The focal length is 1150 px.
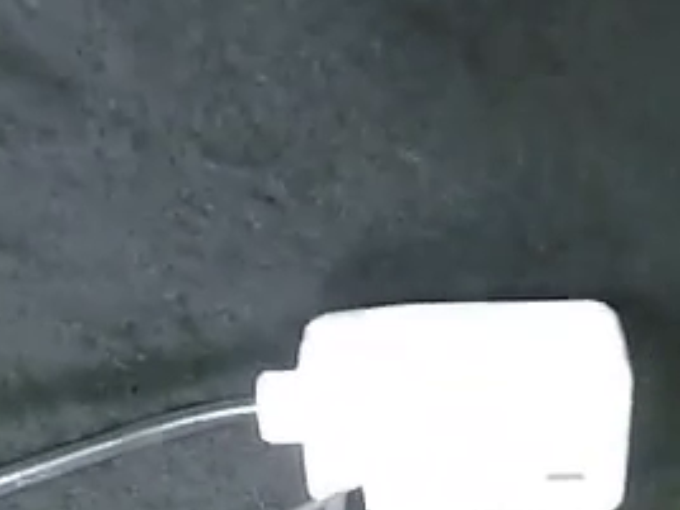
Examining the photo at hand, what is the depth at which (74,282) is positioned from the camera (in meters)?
0.195

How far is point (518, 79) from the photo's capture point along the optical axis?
0.181 metres

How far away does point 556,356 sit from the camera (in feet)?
0.470

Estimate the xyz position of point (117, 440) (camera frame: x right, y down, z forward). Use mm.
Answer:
(-38, 32, 200)

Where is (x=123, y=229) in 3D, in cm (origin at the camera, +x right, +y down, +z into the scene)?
(-3.5, -0.4, 19.2)

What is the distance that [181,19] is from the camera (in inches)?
7.24

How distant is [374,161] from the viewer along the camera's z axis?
0.186m

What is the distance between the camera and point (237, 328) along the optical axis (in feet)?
0.637

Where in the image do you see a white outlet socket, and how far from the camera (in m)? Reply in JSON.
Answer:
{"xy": [460, 407], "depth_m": 0.143}

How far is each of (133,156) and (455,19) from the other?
56 millimetres

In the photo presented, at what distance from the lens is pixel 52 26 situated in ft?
0.611

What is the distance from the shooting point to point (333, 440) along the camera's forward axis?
146 millimetres

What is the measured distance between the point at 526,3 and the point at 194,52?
0.052 m

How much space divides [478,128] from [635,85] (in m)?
0.025

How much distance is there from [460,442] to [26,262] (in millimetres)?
87
